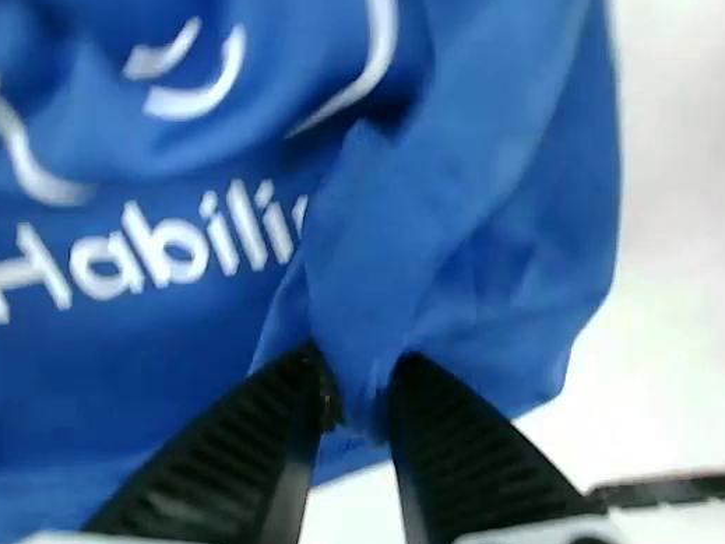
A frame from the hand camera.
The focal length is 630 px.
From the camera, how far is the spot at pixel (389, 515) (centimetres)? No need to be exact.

19

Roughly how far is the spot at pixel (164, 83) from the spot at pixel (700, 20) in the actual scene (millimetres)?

93

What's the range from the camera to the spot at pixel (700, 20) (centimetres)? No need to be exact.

11

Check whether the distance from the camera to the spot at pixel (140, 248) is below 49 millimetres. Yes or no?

no

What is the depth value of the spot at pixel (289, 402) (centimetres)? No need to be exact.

11

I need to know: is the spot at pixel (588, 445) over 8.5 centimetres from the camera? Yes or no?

yes

